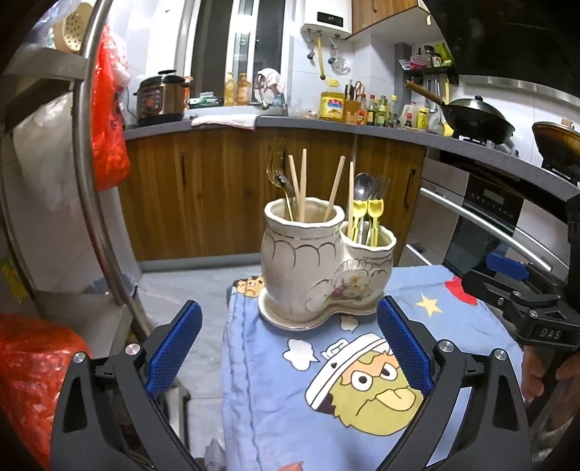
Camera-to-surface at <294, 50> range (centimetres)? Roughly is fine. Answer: 115
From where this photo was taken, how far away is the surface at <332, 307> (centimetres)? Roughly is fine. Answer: 29
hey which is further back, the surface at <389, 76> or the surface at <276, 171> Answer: surface at <389, 76>
